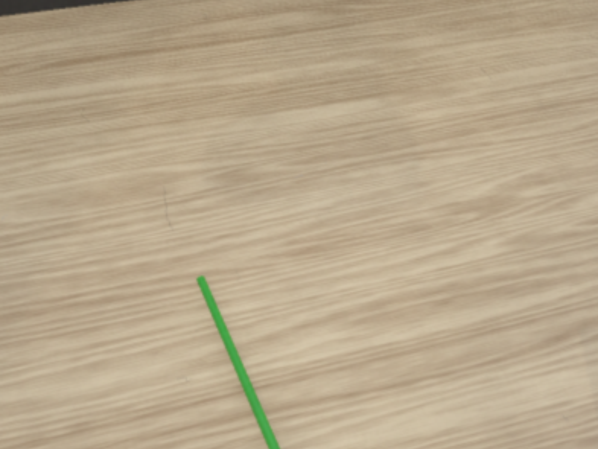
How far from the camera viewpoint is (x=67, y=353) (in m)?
0.280

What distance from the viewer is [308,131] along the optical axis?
399 millimetres

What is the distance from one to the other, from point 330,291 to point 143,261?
3.97 inches

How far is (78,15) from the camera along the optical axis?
19.78 inches

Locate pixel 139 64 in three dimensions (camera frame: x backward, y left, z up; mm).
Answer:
(-452, 120, 120)

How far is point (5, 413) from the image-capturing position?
25.9 cm

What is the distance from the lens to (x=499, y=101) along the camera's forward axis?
1.401ft

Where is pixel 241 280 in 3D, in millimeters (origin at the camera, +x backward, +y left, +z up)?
(-312, 30, -29)

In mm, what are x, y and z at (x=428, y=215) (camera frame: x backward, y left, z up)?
(-348, -74, 5)

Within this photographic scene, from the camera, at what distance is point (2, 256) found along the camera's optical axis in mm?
320

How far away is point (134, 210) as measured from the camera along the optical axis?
346mm

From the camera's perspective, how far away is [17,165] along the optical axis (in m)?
0.371

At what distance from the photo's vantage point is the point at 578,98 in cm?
43.1
